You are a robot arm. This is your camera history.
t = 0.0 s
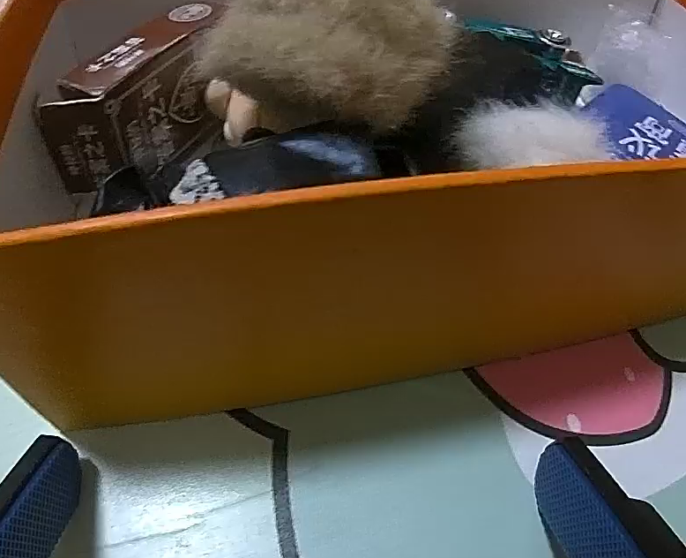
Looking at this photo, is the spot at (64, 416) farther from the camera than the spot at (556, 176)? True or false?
true
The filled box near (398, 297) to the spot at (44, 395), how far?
0.074 metres
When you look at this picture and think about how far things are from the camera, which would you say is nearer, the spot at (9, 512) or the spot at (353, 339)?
the spot at (9, 512)
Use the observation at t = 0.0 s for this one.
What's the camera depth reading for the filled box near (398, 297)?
0.094 metres
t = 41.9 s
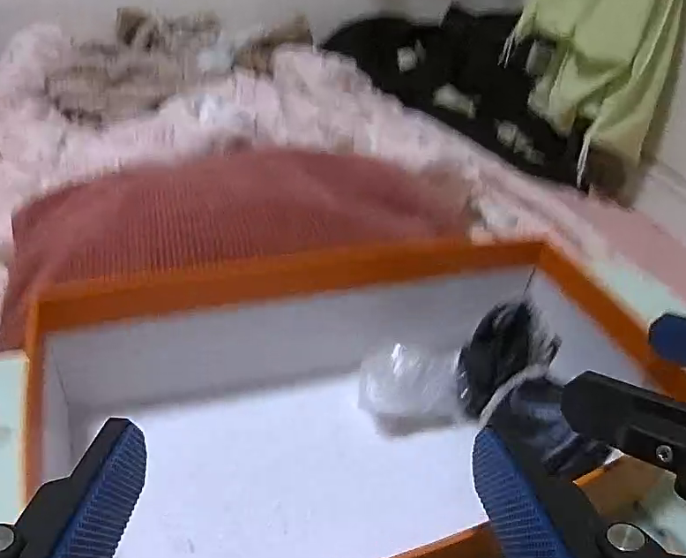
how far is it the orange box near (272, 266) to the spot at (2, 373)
0.148 metres
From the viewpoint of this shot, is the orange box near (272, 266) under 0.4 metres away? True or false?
true
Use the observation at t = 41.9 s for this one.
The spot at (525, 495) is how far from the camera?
0.086 metres
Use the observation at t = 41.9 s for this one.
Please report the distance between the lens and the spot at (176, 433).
0.218 metres
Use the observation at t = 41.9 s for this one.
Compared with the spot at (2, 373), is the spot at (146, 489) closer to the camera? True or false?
true
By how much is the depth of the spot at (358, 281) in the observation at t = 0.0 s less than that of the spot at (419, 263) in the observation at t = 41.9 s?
0.158 metres
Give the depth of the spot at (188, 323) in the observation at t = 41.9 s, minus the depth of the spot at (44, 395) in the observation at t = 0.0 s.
0.118 metres
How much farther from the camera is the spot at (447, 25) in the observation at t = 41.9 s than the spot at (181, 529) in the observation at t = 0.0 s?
1.165 metres
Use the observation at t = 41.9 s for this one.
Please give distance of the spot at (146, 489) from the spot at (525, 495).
0.159 metres
